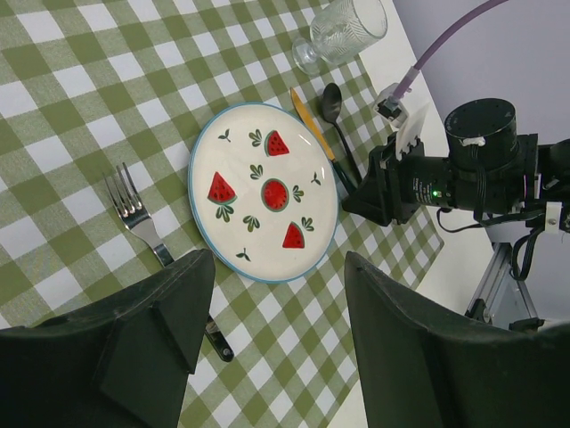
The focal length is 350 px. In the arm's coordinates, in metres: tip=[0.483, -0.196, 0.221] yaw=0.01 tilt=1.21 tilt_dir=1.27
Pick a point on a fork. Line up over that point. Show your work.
Fork: at (135, 218)
Going straight down, the gripper lands at: (138, 273)
Error right in the image ≈ -0.009 m
Error up in the image ≈ 0.049 m
Image right, in the arm's axes = (cos(yaw), sin(yaw)) = (cos(0.01), sin(0.01)) = (1.000, 0.010)
Image up, in the arm's axes = (-sin(yaw), cos(yaw)) = (-0.010, 1.000)
Move = error right * image right + error up * image up = -0.009 * (1.000, 0.010) + 0.049 * (-0.010, 1.000) = (-0.009, 0.049) m
Goal = tip + move = (0.483, -0.196) + (-0.009, 0.049) = (0.474, -0.147) m
Length of the move = sqrt((-0.009)^2 + 0.049^2) = 0.050 m
Already lined up (within 0.02 m)? 0.050 >= 0.02, so no
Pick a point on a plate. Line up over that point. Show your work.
Plate: at (262, 187)
Going straight down, the gripper lands at: (138, 273)
Error right in the image ≈ 0.125 m
Error up in the image ≈ 0.103 m
Image right, in the arm's axes = (cos(yaw), sin(yaw)) = (cos(0.01), sin(0.01)) = (1.000, 0.010)
Image up, in the arm's axes = (-sin(yaw), cos(yaw)) = (-0.010, 1.000)
Move = error right * image right + error up * image up = 0.125 * (1.000, 0.010) + 0.103 * (-0.010, 1.000) = (0.124, 0.104) m
Goal = tip + move = (0.483, -0.196) + (0.124, 0.104) = (0.607, -0.092) m
Length of the move = sqrt(0.124^2 + 0.104^2) = 0.162 m
Already lined up (within 0.02 m)? 0.162 >= 0.02, so no
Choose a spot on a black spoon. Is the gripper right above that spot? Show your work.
Black spoon: at (331, 102)
Going straight down, the gripper lands at: (138, 273)
Error right in the image ≈ 0.233 m
Error up in the image ≈ 0.247 m
Image right, in the arm's axes = (cos(yaw), sin(yaw)) = (cos(0.01), sin(0.01)) = (1.000, 0.010)
Image up, in the arm's axes = (-sin(yaw), cos(yaw)) = (-0.010, 1.000)
Move = error right * image right + error up * image up = 0.233 * (1.000, 0.010) + 0.247 * (-0.010, 1.000) = (0.231, 0.249) m
Goal = tip + move = (0.483, -0.196) + (0.231, 0.249) = (0.714, 0.053) m
Length of the move = sqrt(0.231^2 + 0.249^2) = 0.340 m
Lined up (within 0.02 m)? 0.340 >= 0.02, so no
